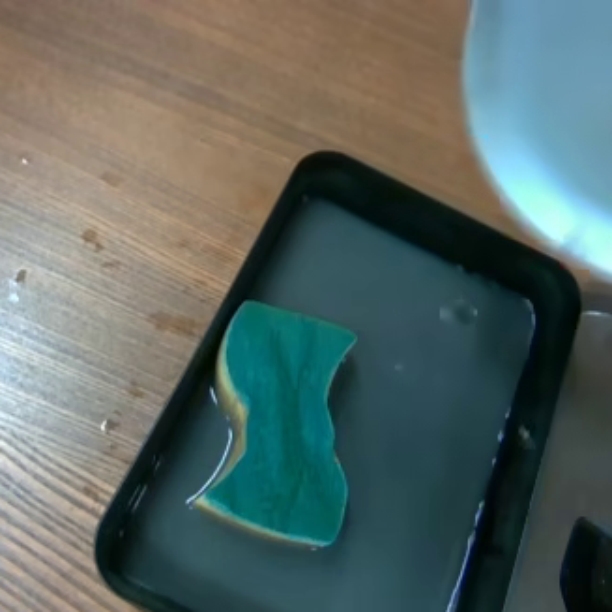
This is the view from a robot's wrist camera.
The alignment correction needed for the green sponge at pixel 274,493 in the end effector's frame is 0.007 metres right and 0.124 metres down.
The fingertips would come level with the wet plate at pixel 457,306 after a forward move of 0.280 metres.
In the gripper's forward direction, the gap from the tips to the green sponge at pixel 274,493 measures 0.160 metres.
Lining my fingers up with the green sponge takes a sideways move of 0.007 metres right.
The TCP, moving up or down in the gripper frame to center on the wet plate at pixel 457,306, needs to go 0.077 metres down.
